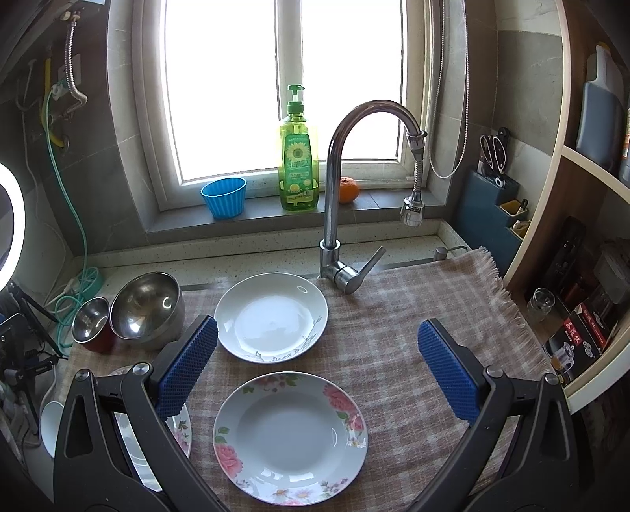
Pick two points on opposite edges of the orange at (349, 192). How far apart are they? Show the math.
Actual span ≈ 6.0 cm
Edges: (349, 177), (349, 202)
Apparent span = 202 − 177 = 25 px
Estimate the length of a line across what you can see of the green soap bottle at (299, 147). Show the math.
Actual span ≈ 7.6 cm
Edges: (280, 147), (317, 147)
Apparent span = 317 − 280 = 37 px
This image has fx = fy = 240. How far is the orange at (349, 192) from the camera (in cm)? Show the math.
Depth = focal length × actual span / apparent span = 240 × 6.0 / 25 = 57.6 cm
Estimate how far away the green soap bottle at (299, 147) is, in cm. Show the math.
Depth = focal length × actual span / apparent span = 240 × 7.6 / 37 = 49.3 cm
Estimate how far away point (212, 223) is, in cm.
53.2
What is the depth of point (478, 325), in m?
0.352
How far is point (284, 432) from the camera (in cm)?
23.9
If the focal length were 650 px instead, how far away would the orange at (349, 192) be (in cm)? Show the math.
Depth = focal length × actual span / apparent span = 650 × 6.0 / 25 = 156.0 cm
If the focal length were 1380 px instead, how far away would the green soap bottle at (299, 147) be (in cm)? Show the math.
Depth = focal length × actual span / apparent span = 1380 × 7.6 / 37 = 283.5 cm
